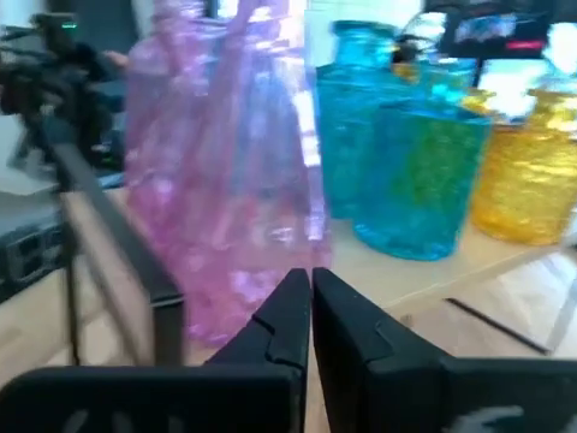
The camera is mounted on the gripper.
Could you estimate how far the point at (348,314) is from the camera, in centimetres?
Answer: Roughly 7.6 cm.
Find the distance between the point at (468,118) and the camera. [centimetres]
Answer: Roughly 21.2 cm.
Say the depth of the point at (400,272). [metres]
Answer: Roughly 0.212 m.
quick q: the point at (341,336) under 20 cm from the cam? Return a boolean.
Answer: True
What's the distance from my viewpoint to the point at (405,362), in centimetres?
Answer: Roughly 5.9 cm.
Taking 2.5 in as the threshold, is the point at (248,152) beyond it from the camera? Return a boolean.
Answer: True
